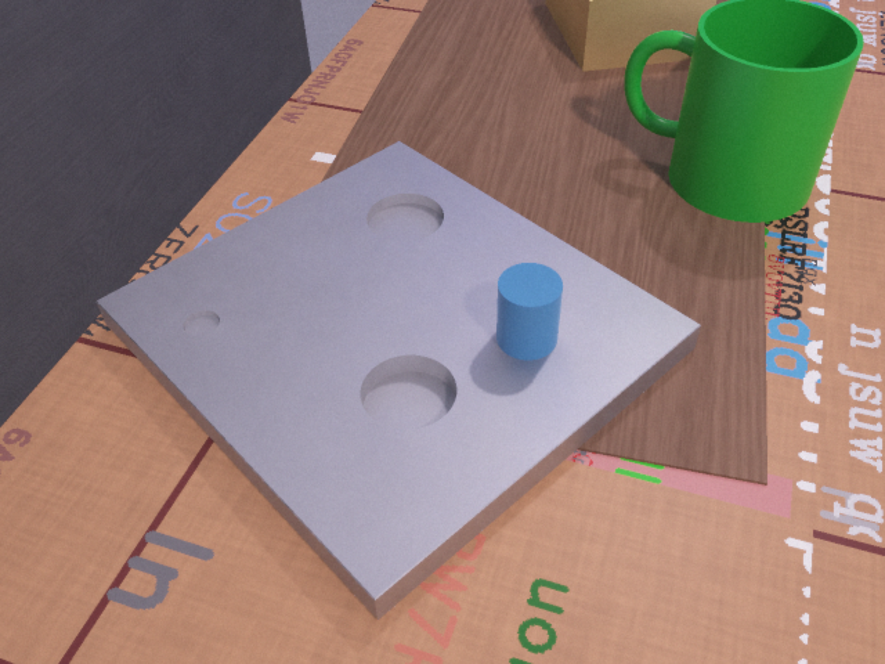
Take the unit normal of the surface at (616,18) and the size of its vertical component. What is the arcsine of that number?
about 0 deg

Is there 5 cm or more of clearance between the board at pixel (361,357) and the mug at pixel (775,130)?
yep

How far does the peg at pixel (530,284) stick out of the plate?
about 3 cm

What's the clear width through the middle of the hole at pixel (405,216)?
about 4 cm

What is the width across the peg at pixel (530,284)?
about 3 cm

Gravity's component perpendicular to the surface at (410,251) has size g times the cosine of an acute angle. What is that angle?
about 0 deg

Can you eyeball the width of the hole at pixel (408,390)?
about 4 cm

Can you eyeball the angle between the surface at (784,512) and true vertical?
about 90 deg

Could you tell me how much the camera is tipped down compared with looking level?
about 46 deg

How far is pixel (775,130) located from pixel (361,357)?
about 24 cm

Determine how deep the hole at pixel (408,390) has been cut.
about 1 cm

